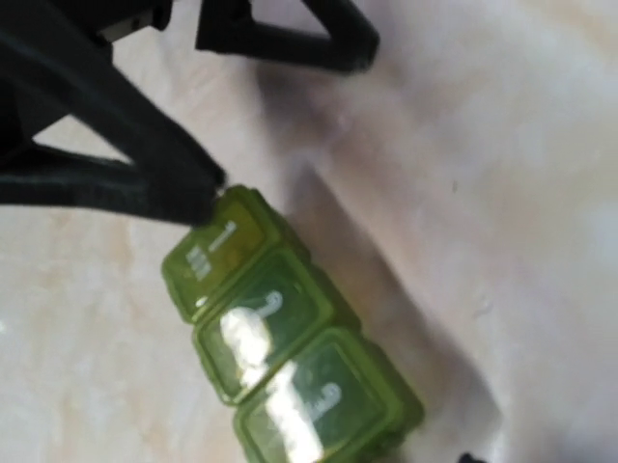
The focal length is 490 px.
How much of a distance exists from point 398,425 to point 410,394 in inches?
0.67

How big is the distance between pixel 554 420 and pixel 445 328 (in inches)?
1.41

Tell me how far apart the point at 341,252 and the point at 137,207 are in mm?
67

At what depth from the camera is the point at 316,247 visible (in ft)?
0.514

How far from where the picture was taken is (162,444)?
0.162 meters

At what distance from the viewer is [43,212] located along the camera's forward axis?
27.7cm

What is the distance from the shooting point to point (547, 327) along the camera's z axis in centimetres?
11.1

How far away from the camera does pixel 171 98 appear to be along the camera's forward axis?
0.786ft

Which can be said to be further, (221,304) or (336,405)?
(221,304)

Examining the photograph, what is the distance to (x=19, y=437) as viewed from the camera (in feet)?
0.694

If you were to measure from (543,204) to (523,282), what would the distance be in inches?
0.84

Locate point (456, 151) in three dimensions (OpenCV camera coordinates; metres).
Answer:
(0.045, -0.024, 0.141)

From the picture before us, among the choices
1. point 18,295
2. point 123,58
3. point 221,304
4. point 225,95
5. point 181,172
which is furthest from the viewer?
point 123,58

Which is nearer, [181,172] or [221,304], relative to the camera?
[181,172]

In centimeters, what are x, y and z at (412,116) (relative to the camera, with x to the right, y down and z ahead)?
(3.5, -3.7, 15.4)

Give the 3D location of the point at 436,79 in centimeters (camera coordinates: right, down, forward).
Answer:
(4.3, -5.0, 15.3)

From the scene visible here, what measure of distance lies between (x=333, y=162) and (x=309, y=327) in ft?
0.218

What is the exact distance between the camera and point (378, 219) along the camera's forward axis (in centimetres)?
14.8

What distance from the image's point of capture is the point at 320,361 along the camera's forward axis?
4.47 inches

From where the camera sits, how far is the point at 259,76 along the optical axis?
8.10 inches

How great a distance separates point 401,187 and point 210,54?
5.43 inches

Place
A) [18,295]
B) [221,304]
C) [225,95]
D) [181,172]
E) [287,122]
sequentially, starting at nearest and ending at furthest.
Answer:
[181,172] < [221,304] < [287,122] < [225,95] < [18,295]

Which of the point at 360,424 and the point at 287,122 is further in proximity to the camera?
the point at 287,122
